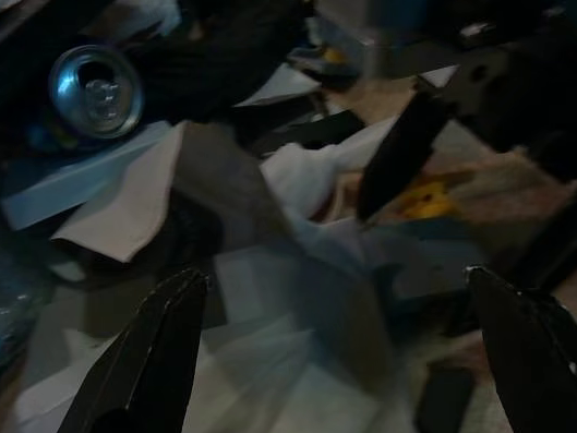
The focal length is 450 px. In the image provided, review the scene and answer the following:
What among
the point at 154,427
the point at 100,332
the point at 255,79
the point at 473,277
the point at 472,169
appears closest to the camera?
the point at 154,427

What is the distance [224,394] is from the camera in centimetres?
19.7

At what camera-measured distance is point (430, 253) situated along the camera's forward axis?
0.221 metres

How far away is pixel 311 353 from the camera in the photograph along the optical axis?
0.660 ft

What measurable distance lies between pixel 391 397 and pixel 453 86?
0.425 feet

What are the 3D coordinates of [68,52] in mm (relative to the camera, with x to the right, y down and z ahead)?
(-118, -88, 239)

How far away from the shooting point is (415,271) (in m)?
0.214

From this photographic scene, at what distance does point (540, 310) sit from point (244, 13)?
14.80 inches

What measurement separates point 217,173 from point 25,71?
11.3 cm

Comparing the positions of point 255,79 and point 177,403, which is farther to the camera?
point 255,79

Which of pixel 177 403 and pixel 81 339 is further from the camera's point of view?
pixel 81 339

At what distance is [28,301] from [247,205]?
0.495 feet

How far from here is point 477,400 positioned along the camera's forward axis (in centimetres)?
19.0

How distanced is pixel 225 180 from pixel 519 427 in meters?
0.154

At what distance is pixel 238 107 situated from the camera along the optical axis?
313mm

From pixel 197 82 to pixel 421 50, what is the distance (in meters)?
0.194

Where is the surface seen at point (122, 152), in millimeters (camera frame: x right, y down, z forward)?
(-95, -37, 259)

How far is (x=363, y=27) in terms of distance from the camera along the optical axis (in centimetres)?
11.1

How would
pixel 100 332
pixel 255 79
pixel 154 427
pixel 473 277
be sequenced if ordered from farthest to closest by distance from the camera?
pixel 255 79, pixel 100 332, pixel 473 277, pixel 154 427

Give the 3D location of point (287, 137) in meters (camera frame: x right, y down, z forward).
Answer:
(-0.001, -0.055, 0.313)

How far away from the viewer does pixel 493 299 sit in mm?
95

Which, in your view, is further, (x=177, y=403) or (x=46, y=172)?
(x=46, y=172)

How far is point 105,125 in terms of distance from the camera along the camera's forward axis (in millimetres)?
256
